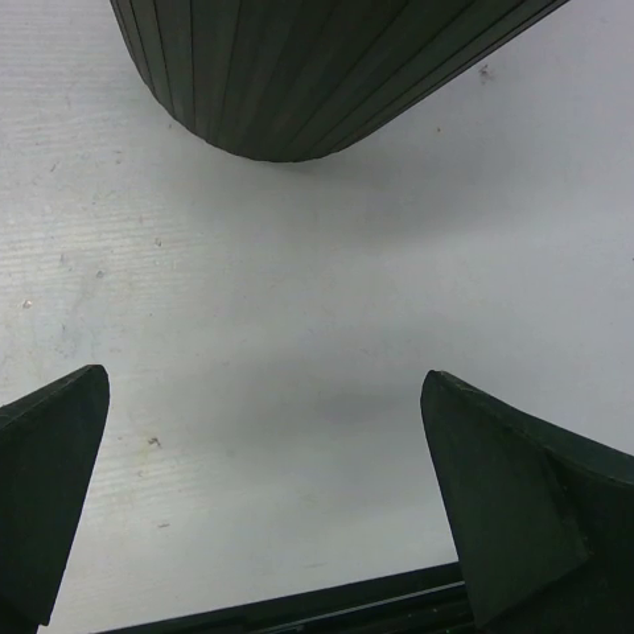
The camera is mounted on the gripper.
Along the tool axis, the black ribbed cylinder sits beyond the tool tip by 10.3 centimetres.
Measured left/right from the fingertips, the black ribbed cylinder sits 0.3 centimetres right.
